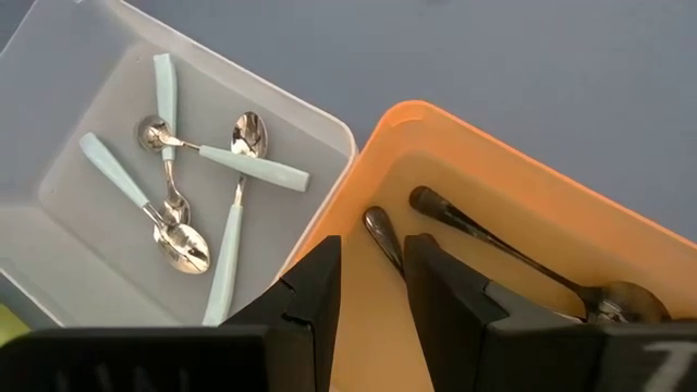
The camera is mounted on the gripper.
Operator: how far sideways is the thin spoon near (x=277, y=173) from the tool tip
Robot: 6.2 centimetres to the left.
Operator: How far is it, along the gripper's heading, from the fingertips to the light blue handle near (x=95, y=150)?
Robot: 18.1 centimetres.
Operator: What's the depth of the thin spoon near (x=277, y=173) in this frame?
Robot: 25.1 centimetres.
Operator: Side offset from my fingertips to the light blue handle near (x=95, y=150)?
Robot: 21.6 centimetres to the left.
